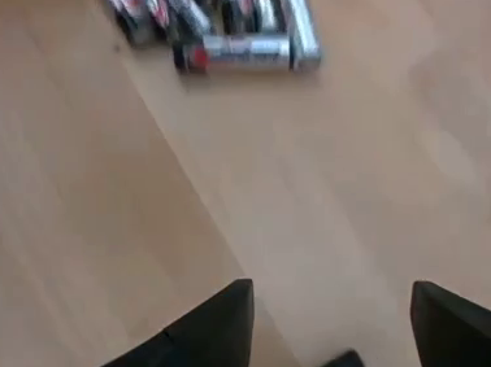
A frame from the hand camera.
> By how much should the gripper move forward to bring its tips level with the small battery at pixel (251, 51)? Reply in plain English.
The gripper's remaining advance to be level with the small battery at pixel (251, 51) is 0.090 m.
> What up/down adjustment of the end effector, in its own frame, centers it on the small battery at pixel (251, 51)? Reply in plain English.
For the arm to point straight at the small battery at pixel (251, 51), its up/down shift in the tool frame is 0.061 m up.
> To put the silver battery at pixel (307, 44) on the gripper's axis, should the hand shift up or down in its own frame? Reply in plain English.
In gripper coordinates, the vertical direction toward the silver battery at pixel (307, 44) is up.
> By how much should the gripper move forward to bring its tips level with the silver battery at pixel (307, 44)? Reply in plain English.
The gripper's remaining advance to be level with the silver battery at pixel (307, 44) is 0.091 m.
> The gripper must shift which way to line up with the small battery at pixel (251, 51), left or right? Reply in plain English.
Compared with the jaws, the small battery at pixel (251, 51) is off to the left.
